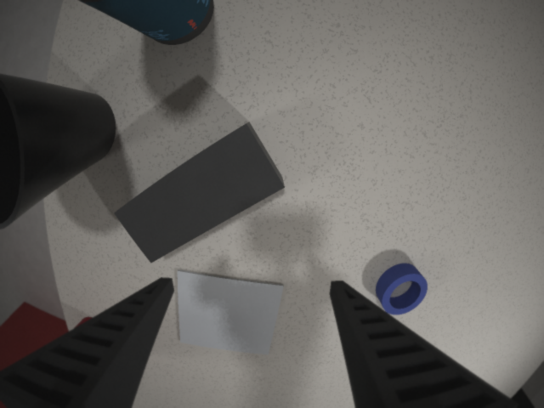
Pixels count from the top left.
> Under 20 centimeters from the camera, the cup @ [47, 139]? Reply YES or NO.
YES
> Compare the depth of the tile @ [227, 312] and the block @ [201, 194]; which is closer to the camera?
block
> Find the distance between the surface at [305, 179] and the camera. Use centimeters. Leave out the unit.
21
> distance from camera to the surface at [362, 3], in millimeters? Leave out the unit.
165
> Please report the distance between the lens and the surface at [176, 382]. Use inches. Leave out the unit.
12
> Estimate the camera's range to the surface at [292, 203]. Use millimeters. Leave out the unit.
216
